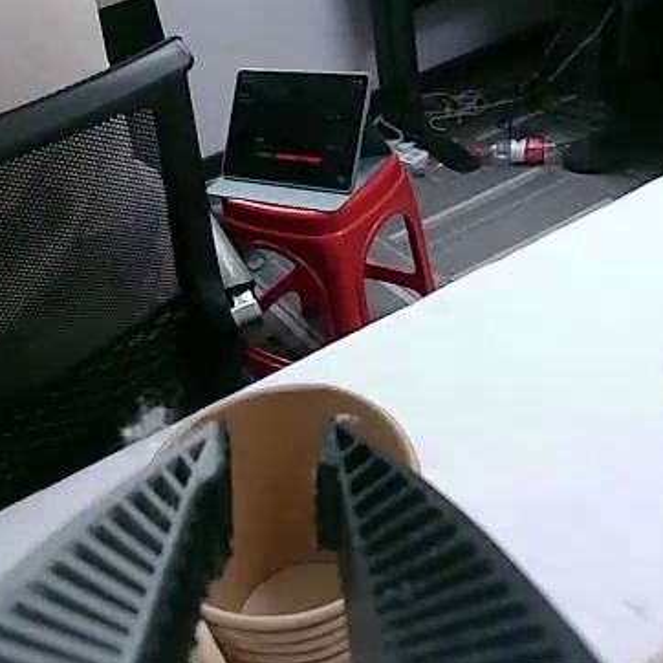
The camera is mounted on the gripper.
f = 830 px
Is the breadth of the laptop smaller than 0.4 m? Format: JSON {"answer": true}
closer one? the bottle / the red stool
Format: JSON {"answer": "red stool"}
